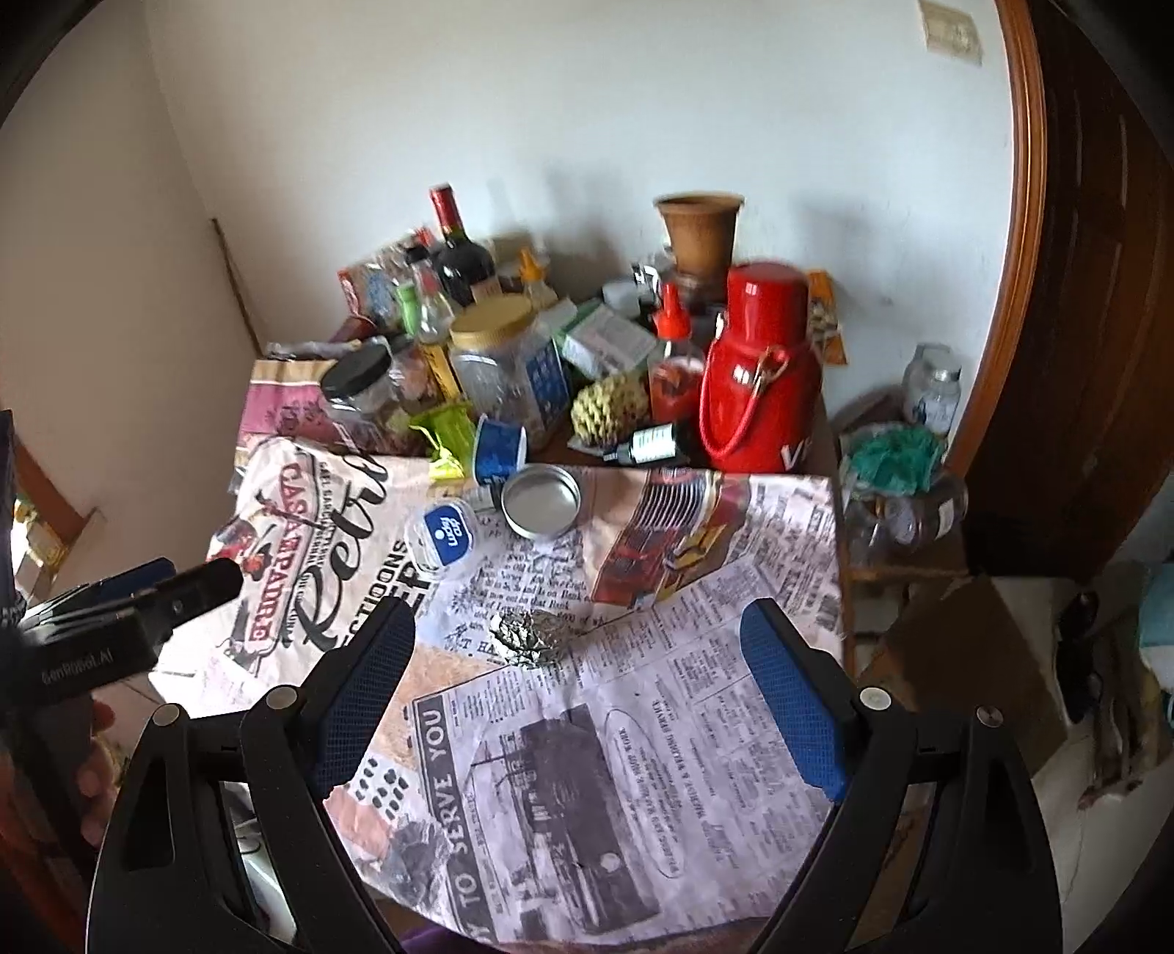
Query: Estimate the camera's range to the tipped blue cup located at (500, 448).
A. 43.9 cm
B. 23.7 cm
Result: A.
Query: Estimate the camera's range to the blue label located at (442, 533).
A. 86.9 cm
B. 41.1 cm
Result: B.
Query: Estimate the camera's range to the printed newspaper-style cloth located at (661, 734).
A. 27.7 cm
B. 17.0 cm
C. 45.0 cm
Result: A.
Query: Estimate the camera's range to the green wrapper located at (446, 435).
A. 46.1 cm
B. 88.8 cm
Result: A.
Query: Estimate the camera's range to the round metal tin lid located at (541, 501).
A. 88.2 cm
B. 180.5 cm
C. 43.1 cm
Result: C.
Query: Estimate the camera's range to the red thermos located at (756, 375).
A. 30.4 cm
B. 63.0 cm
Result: A.
